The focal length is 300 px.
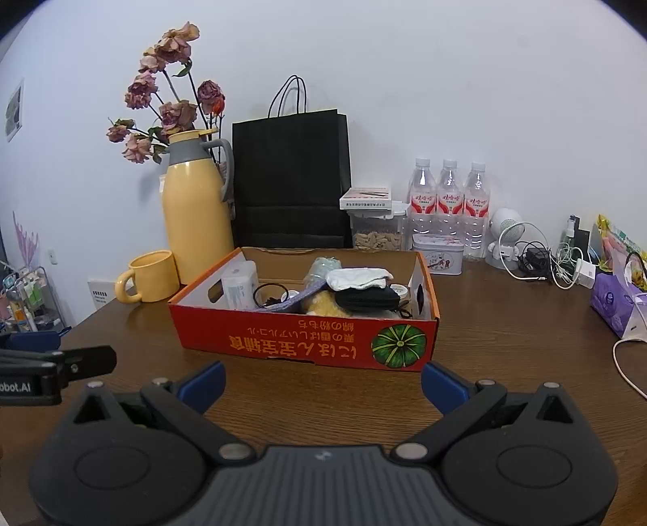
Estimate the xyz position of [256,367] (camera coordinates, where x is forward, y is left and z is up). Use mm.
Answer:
(349, 82, -92)

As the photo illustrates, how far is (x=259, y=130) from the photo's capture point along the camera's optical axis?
1.905 feet

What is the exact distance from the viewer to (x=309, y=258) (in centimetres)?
53.5

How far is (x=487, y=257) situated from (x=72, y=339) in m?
0.90

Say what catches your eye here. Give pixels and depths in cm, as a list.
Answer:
- box (307, 344): 33.5 cm

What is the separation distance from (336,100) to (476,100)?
33.0 cm

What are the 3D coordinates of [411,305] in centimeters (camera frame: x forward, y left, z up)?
(46.4, -13.8, -2.2)

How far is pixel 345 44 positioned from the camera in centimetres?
52.9

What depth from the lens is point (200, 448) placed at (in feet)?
0.18

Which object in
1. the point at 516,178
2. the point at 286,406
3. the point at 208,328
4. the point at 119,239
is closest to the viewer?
the point at 286,406

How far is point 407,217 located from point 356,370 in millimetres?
362

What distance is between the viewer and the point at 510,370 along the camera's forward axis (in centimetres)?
30.8

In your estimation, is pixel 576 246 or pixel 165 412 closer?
pixel 165 412

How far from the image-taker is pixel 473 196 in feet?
1.90

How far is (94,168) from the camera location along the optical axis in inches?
33.32

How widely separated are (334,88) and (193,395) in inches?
28.19

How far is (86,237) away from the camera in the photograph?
100.7 centimetres

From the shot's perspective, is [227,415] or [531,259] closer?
[227,415]
